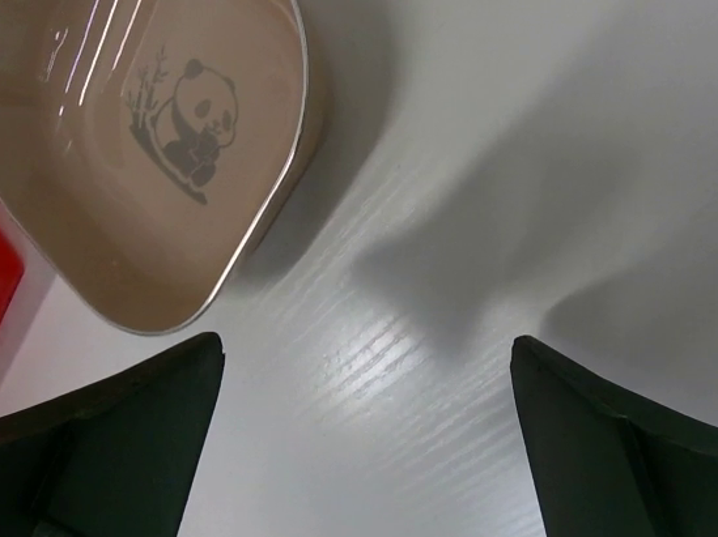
what is distance of the worktop at x=569, y=154 to the camera
Report lengths in inches. No need to be exact. Leave out the unit. 6
Does the surface at x=580, y=28 lie beyond 10 inches of the camera? no
Which one is closer up, the brown dish at x=137, y=141 or the surface at x=704, y=459? surface at x=704, y=459
As seen in the photo, which lies farther from the camera: the surface at x=684, y=280 or the surface at x=93, y=369? surface at x=93, y=369
How much is the distance from the worktop at x=569, y=154 to the brown dish at x=137, y=141? Report lengths in inches. No need to be exact. Leave out the unit. 7
What's nearer the camera in this picture, the surface at x=38, y=54 or the surface at x=510, y=533? surface at x=510, y=533
For this image, determine the depth of the surface at x=4, y=259. Report lengths in inches. No need to be exact. Leave out the unit. 11
